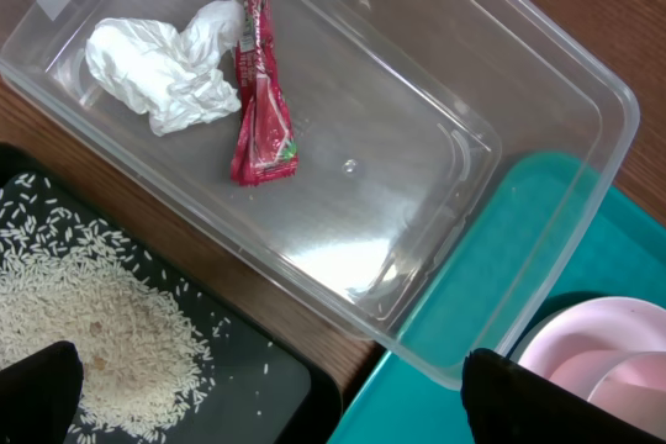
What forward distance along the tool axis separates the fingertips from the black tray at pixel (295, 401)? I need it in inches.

4.9

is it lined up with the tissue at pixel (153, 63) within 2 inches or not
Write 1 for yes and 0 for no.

0

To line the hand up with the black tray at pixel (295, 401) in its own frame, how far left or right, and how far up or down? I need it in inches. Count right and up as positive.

[0.6, -6.4]

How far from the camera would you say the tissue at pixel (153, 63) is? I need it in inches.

8.7

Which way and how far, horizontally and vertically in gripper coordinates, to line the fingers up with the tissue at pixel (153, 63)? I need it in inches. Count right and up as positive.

[-2.6, 2.1]

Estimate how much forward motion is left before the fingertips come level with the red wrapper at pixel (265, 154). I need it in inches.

7.0

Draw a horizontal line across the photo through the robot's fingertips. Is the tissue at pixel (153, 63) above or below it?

above

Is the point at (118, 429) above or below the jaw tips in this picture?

below

